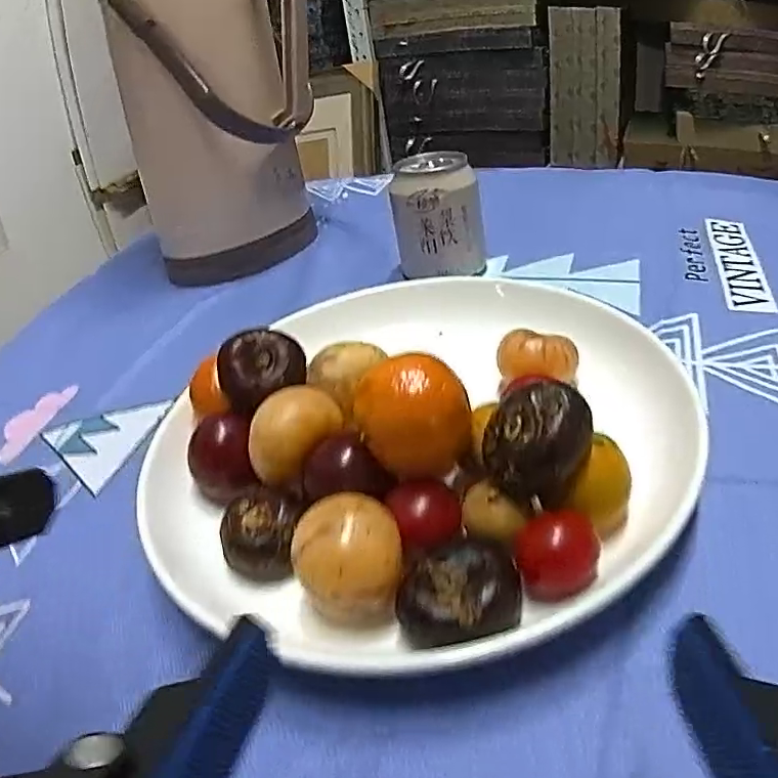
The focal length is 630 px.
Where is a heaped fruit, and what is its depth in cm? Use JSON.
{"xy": [260, 363], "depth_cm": 27.5}
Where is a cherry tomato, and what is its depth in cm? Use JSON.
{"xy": [556, 549], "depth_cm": 21.2}
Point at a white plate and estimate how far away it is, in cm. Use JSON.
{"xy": [641, 396], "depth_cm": 29.4}
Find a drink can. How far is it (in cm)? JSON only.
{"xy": [436, 188], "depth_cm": 40.1}
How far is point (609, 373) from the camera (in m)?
0.314
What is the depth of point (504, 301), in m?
0.359
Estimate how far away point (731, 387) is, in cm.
32.4
